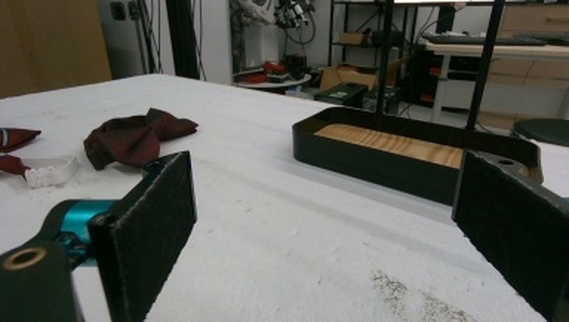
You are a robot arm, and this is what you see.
Need to know the nearer one: the point at 52,100 or the point at 350,296. The point at 350,296
How far is the tray at 377,162 from where the picture was taken? Around 0.258 metres
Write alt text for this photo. Two dark gripper jaws over a white table holding dark red fabric items and a black tray with a wood-grain base.
Camera-to-point at 520,258 range? Around 0.072 metres
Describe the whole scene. A gripper with two dark, flat-faced jaws reaches over a white tabletop. On the table are dark red fabric items to the left and a black-rimmed tray with a wood-look bottom to the right. Behind the table is a cluttered room with shelves, a desk and assorted equipment.
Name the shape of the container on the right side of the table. Rectangular with rounded corners
